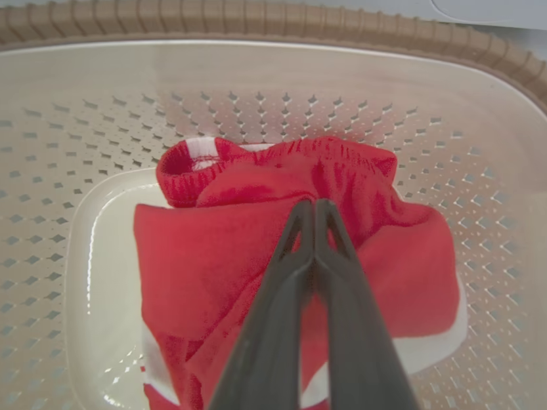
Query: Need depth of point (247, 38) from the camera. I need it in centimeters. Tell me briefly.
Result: 11.9 centimetres, roughly.
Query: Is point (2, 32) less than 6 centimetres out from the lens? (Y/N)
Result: N
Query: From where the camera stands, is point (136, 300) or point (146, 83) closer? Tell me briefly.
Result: Point (146, 83) is the nearer one.
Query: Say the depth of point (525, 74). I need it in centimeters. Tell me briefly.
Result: Close to 10.8 centimetres.
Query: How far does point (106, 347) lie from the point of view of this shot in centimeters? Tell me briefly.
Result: 26.0 centimetres from the camera.
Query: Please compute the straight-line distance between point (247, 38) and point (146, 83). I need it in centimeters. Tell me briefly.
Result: About 5.5 centimetres apart.
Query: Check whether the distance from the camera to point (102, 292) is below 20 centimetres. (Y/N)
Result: N
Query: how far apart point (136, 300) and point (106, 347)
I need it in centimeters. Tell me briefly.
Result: About 3.9 centimetres.
